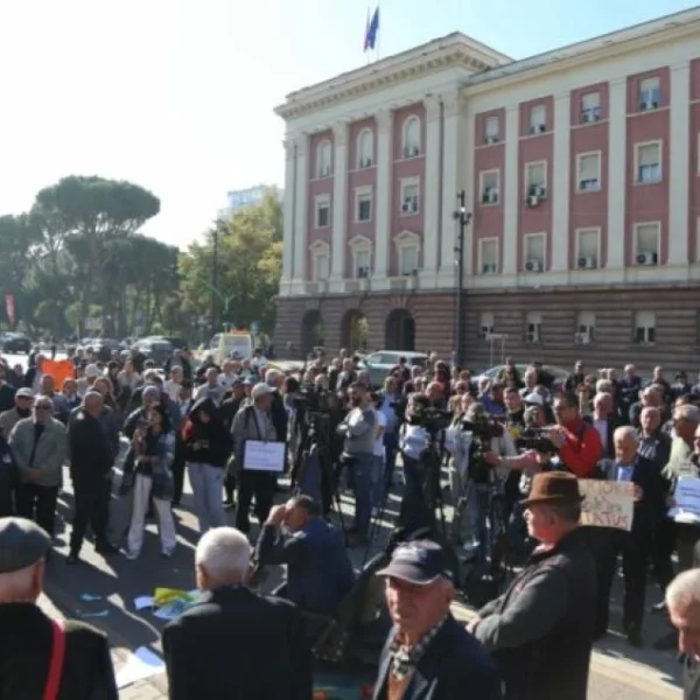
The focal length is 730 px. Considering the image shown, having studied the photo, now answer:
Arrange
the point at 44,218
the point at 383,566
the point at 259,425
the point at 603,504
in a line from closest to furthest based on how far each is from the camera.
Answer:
the point at 383,566 < the point at 603,504 < the point at 259,425 < the point at 44,218

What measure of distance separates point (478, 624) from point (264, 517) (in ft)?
19.5

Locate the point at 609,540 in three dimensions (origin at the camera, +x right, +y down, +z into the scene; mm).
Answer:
(2039, 1498, 5754)

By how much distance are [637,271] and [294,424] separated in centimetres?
2654

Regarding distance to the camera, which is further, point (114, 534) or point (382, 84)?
point (382, 84)

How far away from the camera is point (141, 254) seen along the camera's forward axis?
70500mm

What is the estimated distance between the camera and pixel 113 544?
8.68 m

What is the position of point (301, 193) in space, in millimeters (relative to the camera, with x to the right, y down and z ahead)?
(-3166, -10261, 47906)

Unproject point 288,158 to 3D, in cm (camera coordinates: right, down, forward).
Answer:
(-408, -1279, 4881)

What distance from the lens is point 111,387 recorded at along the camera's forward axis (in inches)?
442

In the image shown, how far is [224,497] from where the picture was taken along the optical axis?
11.4 m

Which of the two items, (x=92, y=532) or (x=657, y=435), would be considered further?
(x=92, y=532)

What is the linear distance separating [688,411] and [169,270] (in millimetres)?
69802

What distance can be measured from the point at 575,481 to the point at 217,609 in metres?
1.71

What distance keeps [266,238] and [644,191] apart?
111 ft

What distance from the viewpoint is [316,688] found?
424cm

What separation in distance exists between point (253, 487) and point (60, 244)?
71.4 metres

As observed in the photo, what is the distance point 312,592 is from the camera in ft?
15.5

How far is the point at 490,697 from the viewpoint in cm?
238

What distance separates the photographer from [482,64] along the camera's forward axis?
132ft

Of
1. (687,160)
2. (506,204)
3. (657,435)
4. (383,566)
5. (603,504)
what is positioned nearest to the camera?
(383,566)

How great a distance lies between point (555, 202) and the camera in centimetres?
3675

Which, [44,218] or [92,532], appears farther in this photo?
[44,218]
